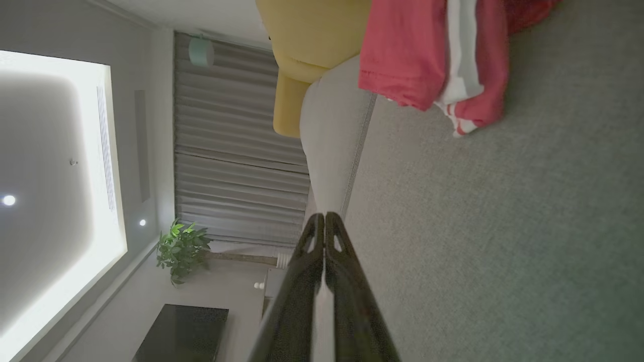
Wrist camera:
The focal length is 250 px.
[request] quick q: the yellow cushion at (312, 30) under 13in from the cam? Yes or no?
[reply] No
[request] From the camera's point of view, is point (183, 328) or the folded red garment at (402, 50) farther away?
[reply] point (183, 328)
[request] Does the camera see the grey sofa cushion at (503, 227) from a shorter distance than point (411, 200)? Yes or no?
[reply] Yes
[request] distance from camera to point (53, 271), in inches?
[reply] 85.6
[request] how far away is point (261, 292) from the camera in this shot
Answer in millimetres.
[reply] 3304
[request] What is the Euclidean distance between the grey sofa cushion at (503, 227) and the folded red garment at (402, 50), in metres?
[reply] 0.144
